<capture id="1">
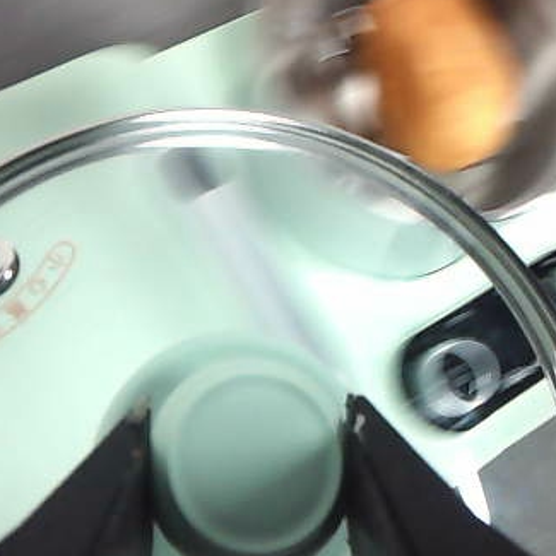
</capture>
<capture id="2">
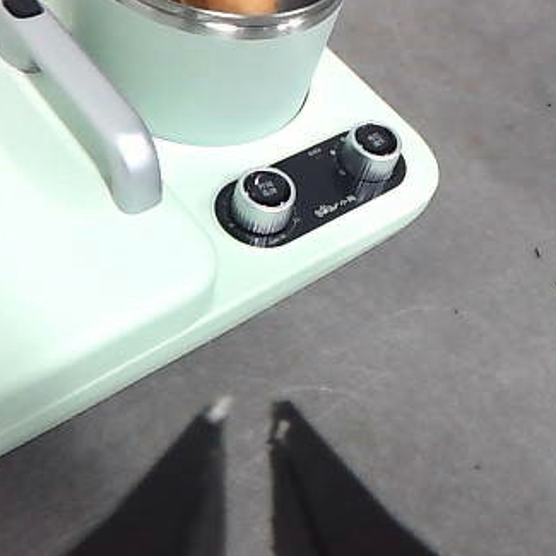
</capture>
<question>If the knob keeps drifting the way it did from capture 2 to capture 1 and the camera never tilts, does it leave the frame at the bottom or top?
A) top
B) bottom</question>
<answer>B) bottom</answer>
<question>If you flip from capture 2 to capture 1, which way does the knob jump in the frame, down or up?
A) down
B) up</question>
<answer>A) down</answer>
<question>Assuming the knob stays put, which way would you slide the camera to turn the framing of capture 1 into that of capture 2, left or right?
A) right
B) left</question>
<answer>A) right</answer>
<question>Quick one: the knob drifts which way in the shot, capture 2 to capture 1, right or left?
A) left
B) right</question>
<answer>B) right</answer>
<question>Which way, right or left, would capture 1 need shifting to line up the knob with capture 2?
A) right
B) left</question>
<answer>B) left</answer>
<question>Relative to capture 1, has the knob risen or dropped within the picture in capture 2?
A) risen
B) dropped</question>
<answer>A) risen</answer>
